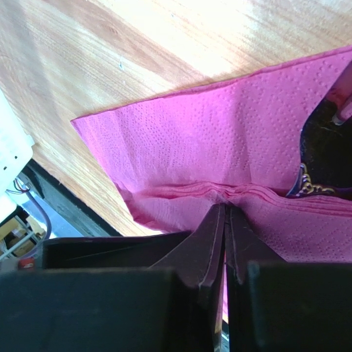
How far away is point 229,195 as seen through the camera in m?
0.132

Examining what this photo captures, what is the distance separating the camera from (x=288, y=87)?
8.1cm

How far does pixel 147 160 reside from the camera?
0.168m

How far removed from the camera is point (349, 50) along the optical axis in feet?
0.210

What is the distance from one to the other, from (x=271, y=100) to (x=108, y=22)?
0.071m

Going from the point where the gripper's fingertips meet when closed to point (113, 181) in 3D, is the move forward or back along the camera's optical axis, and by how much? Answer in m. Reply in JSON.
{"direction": "forward", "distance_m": 0.076}

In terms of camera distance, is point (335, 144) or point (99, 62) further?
point (99, 62)

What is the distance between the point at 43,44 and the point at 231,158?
120 millimetres

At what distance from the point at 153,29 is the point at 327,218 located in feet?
0.276

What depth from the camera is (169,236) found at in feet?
0.605

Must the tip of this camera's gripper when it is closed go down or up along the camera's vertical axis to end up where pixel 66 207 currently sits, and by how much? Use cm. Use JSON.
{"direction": "down", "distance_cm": 2.7}

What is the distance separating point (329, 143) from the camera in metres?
0.081

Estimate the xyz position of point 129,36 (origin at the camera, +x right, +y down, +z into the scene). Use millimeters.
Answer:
(-17, -51, 118)

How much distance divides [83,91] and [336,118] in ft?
0.457

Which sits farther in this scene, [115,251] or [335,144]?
[115,251]

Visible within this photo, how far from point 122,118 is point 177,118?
0.043 meters

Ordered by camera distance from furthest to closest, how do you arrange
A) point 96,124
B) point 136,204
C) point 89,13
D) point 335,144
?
point 136,204
point 96,124
point 89,13
point 335,144

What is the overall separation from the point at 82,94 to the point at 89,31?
2.08 inches

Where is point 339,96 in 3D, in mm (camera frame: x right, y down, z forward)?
(40, -19, 71)

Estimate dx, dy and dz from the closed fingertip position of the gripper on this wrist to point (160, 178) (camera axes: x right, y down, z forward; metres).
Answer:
(-0.031, -0.015, 0.023)

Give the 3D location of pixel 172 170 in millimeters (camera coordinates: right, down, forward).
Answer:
(-1, -3, 157)

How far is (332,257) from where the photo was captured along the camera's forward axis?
104 mm

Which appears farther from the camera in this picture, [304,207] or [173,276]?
[304,207]

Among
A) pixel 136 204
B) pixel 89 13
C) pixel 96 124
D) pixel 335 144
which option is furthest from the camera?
pixel 136 204

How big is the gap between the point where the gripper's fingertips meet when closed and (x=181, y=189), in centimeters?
2.6

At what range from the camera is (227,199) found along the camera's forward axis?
0.440ft

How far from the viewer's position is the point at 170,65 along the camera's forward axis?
11.3 centimetres
